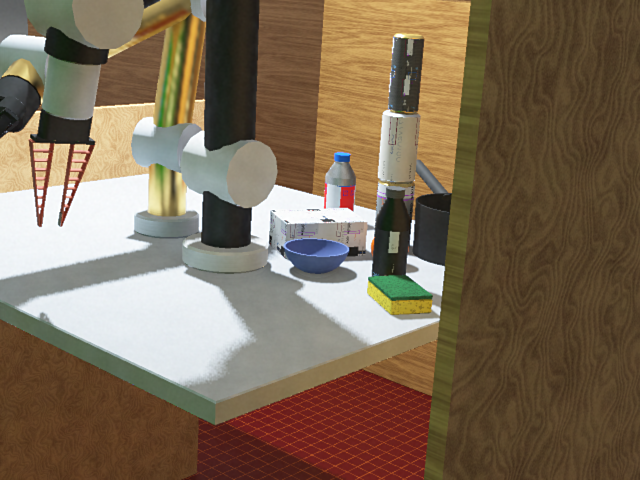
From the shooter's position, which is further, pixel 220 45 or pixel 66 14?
pixel 220 45

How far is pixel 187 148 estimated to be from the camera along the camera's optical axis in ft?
5.333

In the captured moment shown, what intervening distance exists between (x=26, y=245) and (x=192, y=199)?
1.547 ft

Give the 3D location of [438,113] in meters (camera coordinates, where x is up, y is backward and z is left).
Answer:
(0.382, -3.046, -0.358)

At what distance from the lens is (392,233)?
1.558m

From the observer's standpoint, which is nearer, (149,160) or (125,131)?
(149,160)

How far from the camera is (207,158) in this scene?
1587 mm

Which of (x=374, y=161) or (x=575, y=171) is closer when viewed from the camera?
(x=575, y=171)

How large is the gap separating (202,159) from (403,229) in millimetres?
336

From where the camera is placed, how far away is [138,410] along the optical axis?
2452 millimetres

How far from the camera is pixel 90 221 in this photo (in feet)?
6.134

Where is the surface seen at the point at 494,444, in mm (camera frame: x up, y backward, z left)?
(-199, -982, -170)

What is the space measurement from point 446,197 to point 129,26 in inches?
29.62

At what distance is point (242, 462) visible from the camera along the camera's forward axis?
273.0 centimetres

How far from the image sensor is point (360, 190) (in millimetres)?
3299

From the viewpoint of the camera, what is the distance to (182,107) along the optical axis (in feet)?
5.796

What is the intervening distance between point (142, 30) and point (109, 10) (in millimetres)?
382
